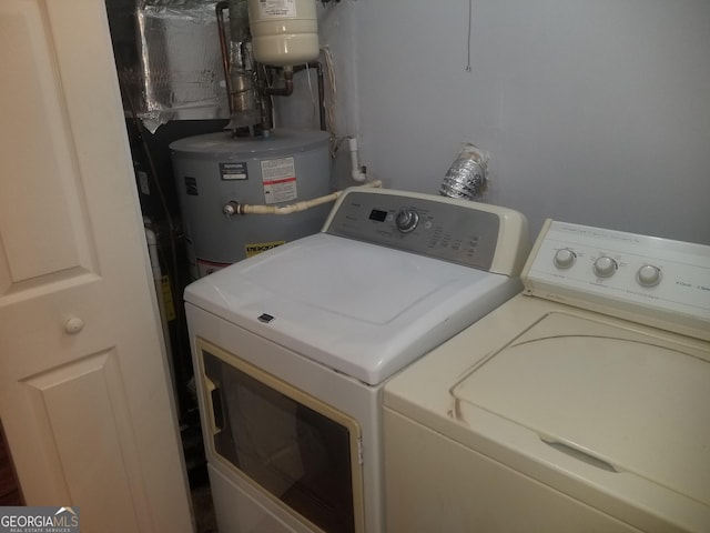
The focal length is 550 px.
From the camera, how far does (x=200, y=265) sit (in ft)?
5.59

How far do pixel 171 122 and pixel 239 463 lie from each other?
113cm

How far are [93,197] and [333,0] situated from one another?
3.33 ft

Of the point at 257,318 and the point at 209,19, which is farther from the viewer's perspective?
the point at 209,19

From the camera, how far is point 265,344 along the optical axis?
111 centimetres

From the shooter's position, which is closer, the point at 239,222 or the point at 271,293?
the point at 271,293

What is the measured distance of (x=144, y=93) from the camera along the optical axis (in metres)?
1.72

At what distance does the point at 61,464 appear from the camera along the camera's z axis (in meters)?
1.22

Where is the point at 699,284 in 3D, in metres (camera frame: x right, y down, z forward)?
(0.63, 0.03, 1.01)

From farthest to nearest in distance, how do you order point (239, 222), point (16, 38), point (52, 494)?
point (239, 222) > point (52, 494) > point (16, 38)

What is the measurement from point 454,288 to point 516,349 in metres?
0.20

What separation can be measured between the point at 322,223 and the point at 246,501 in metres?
0.83

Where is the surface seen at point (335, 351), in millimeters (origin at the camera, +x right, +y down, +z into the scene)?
(-35, 151, 973)

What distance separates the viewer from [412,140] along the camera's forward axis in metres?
1.67

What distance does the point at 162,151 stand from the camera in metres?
1.83

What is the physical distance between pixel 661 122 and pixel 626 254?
33 cm

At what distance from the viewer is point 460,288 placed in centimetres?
115

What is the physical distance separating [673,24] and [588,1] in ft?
0.63

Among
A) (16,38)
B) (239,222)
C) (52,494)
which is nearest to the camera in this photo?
(16,38)

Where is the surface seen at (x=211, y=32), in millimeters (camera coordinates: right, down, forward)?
(-473, -769, 1802)

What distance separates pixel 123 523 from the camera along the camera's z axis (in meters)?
1.37

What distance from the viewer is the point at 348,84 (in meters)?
1.79
